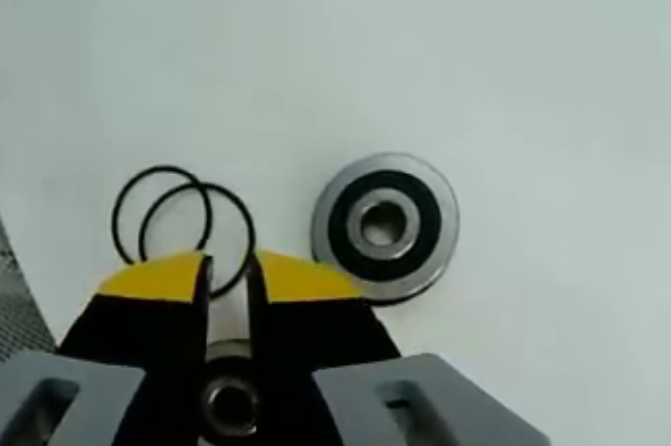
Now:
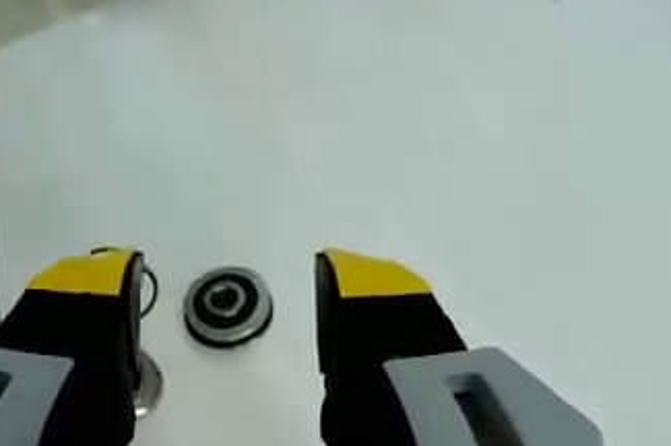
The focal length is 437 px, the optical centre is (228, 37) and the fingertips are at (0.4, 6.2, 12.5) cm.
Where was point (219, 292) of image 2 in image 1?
[373, 211]
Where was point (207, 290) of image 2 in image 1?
[349, 208]
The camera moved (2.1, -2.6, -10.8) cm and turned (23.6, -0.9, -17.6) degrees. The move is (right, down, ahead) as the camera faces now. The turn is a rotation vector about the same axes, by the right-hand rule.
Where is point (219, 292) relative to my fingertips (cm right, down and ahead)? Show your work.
Match in image 1: (373, 211)
Lens distortion: noticeable, but triangulation still works here
With the camera's turn undone = (373, 211) rotated by (-23.6, 0.9, 17.6) degrees = (318, 536)
Disparity in y = 536 − 292 = 244 px
Pixels from centre = 536 − 37 = 499 px
Depth = (focal length × move down − pixels from centre × move ahead) ÷ disparity = (437 × (-2.6) − 499 × (-10.8)) ÷ 244 = (-1136.2 − (-5389.2)) ÷ 244 = 4253 ÷ 244 = 17.4 cm
Right of the camera ≈ -0.4 cm
Down from the camera ≈ 11.5 cm
From the fingertips = (right, down, depth) − fingertips = (-0.4, 11.5, 17.4) − (0.4, 6.2, 12.5) = (-0.8, 5.3, 4.9) cm
Would closing now pinch that exact spot? no
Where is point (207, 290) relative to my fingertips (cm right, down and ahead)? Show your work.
Match in image 1: (349, 208)
Lens distortion: noticeable, but triangulation still works here
With the camera's turn undone = (349, 208) rotated by (-23.6, 0.9, 17.6) degrees = (287, 518)
Disparity in y = 518 − 290 = 228 px
Pixels from centre = 518 − 37 = 481 px
Depth = (focal length × move down − pixels from centre × move ahead) ÷ disparity = (437 × (-2.6) − 481 × (-10.8)) ÷ 228 = (-1136.2 − (-5194.8)) ÷ 228 = 4058.6 ÷ 228 = 17.8 cm
Right of the camera ≈ -1.0 cm
Down from the camera ≈ 11.7 cm
From the fingertips = (right, down, depth) − fingertips = (-1.0, 11.7, 17.8) − (0.4, 6.2, 12.5) = (-1.4, 5.5, 5.3) cm
Would closing now pinch that exact spot? no
